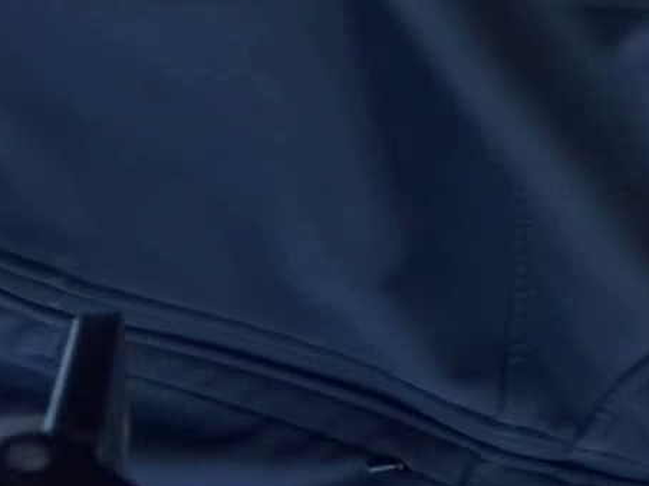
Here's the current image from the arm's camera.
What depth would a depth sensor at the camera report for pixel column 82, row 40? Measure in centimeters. Approx. 38.7 cm.
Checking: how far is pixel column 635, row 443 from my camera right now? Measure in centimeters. Approx. 44.1 cm.
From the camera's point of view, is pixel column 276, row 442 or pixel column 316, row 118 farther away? Pixel column 276, row 442.
